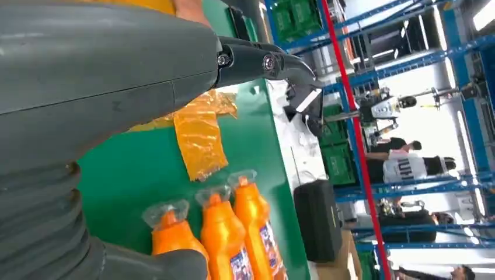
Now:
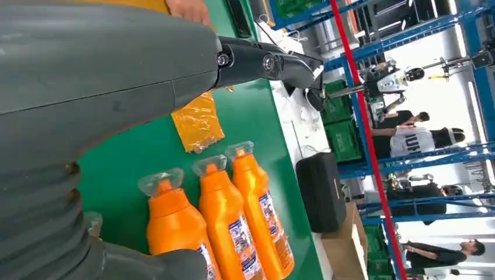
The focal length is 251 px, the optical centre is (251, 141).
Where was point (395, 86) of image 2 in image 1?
[388, 112]
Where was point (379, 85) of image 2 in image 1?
[373, 111]
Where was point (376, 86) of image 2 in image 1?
[370, 111]
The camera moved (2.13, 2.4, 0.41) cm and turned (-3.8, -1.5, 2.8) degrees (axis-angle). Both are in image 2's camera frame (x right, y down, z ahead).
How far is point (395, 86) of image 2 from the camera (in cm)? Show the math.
In image 1: (388, 112)
Lens distortion: small
With the camera's turn undone = (388, 112) rotated by (3.8, 1.5, -2.8) degrees = (396, 87)
Disparity in x = 396 - 395 = 1 px, too small to triangulate
Estimated depth ≈ 316.6 cm
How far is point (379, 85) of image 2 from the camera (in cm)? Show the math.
In image 1: (373, 111)
Lens distortion: small
With the camera's turn undone = (373, 111) rotated by (3.8, 1.5, -2.8) degrees = (381, 87)
Disparity in x = 381 - 379 = 2 px, too small to triangulate
Estimated depth ≈ 323.4 cm
